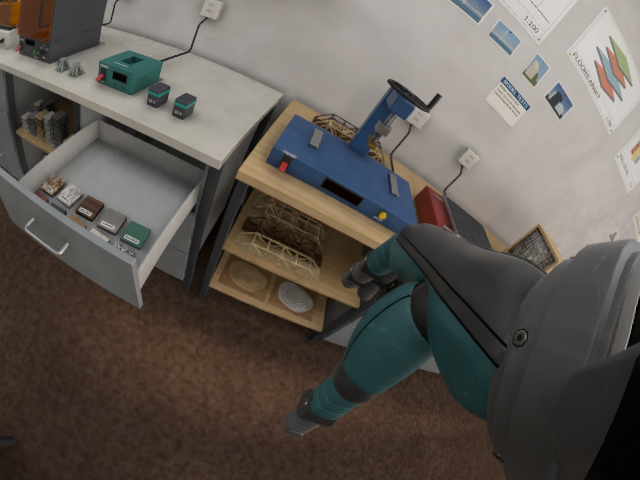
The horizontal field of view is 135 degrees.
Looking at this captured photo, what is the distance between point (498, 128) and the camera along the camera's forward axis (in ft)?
3.34

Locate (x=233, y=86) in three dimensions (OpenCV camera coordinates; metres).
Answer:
(-0.342, -0.607, 0.916)

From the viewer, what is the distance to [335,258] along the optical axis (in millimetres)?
1198

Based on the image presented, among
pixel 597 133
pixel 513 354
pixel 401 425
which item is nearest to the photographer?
pixel 513 354

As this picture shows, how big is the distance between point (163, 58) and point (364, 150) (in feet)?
3.04

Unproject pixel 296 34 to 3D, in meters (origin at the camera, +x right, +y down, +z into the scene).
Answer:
(-0.097, -0.845, 0.889)

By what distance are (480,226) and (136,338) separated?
5.274ft

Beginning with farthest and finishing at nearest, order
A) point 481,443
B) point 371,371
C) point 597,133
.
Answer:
1. point 481,443
2. point 597,133
3. point 371,371

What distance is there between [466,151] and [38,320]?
2.16 meters

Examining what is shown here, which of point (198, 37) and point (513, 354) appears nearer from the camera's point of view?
point (513, 354)

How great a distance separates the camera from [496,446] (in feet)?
0.12

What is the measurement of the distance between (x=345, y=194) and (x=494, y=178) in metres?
0.99

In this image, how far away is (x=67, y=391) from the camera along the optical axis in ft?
2.12

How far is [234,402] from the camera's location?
3.395 feet

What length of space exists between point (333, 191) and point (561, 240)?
70.73 inches

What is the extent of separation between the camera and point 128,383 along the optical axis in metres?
0.84

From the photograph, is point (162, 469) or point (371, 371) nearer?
point (371, 371)

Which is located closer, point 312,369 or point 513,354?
point 513,354

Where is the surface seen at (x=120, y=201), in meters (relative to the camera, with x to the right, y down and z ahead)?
(-0.611, -0.118, 0.668)

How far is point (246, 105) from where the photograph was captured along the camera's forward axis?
0.87 metres

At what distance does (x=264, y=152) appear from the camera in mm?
749

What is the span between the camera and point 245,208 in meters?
1.10

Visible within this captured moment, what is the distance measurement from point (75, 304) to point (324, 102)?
58.60 inches
